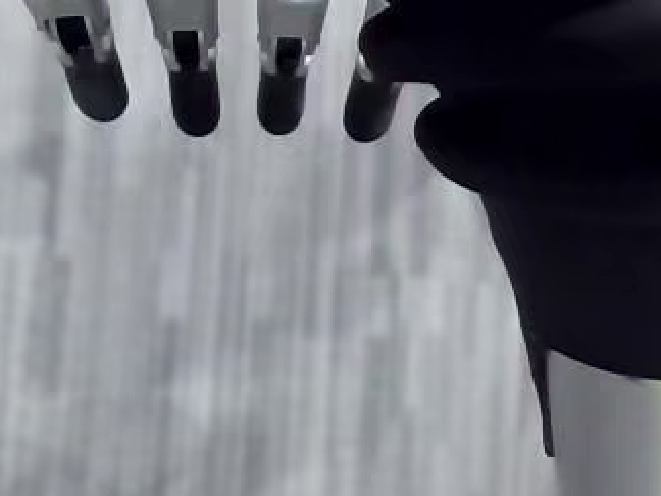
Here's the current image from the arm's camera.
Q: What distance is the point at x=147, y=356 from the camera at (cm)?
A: 68.7cm.
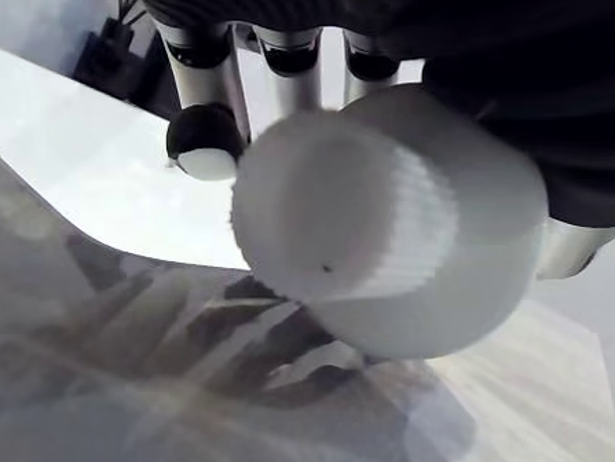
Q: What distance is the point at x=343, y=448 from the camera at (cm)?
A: 12.8cm.
